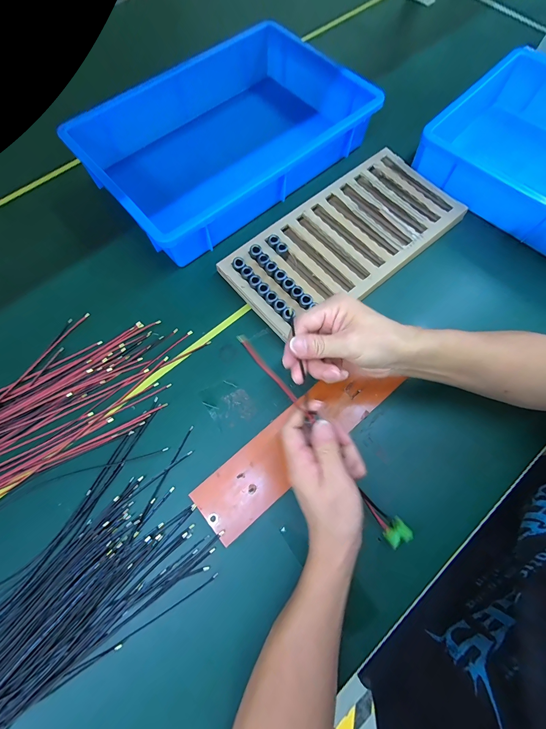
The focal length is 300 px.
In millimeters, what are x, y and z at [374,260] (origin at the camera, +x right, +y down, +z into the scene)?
(150, -153, 449)

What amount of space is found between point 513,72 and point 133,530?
2.928 ft

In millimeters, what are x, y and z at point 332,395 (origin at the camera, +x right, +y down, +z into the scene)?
(78, 40, 402)

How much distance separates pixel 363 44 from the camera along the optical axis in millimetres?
685

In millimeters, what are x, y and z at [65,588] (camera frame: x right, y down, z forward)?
(-224, 240, 326)

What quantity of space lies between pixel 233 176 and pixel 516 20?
0.70 m

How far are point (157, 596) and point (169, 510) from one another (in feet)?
0.28

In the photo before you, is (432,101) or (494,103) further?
(432,101)

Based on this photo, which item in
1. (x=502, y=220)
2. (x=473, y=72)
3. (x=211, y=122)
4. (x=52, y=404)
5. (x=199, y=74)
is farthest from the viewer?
(x=473, y=72)

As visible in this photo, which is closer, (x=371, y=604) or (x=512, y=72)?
(x=371, y=604)

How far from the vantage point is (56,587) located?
328 millimetres

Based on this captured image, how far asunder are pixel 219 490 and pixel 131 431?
13.5cm

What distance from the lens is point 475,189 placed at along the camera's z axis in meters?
0.45

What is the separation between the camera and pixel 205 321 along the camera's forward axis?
1.451 feet

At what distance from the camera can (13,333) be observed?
57.2 centimetres

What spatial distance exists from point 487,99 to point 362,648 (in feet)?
2.79

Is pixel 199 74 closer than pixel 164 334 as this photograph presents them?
No

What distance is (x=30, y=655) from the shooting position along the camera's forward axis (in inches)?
12.08

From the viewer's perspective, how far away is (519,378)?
0.32 m

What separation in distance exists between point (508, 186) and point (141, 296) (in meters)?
0.54

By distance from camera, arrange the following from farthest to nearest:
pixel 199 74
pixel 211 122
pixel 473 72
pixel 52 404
pixel 473 72 → pixel 211 122 → pixel 199 74 → pixel 52 404

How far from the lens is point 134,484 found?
36.6cm

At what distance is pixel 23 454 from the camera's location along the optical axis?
375 mm
